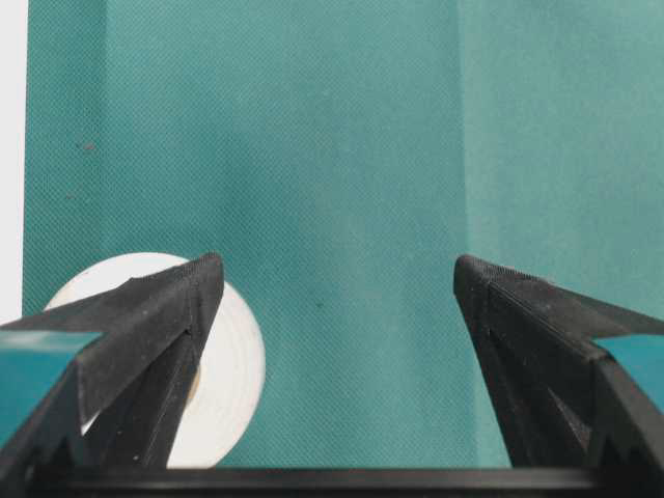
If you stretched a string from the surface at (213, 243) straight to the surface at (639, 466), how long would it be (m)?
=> The distance is about 0.18 m.
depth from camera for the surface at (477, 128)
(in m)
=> Estimated at 0.25 m.
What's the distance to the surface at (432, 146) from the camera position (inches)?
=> It's about 10 in away.
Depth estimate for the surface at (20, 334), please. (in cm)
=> It's roughly 10 cm from the lens.
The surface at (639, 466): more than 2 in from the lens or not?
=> Yes.
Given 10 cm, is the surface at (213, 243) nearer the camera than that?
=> No.
